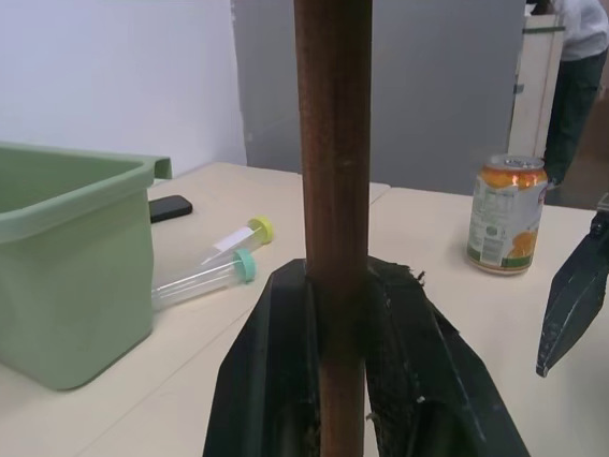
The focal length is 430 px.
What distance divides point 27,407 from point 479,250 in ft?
1.264

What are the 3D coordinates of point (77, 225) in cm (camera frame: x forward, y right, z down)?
(25.3, -13.8, -0.2)

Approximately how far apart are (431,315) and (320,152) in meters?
0.034

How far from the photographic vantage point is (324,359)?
8.7cm

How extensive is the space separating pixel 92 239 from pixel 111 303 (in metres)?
0.054

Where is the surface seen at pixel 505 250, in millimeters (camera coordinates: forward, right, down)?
(381, 180, 20)

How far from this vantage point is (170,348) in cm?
33.5

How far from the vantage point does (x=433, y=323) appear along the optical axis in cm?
7.0

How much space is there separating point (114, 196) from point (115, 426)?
0.489ft

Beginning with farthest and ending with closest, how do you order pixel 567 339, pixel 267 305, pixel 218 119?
pixel 218 119, pixel 567 339, pixel 267 305

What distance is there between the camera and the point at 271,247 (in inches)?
19.07

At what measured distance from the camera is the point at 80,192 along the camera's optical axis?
0.251 meters

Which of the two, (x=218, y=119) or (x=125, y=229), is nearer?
(x=125, y=229)

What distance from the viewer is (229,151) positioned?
89.9 cm

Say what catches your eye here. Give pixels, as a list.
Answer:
- person (569, 70)

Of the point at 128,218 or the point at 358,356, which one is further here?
the point at 128,218

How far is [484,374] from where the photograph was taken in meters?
0.062

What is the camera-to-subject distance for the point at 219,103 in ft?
2.793
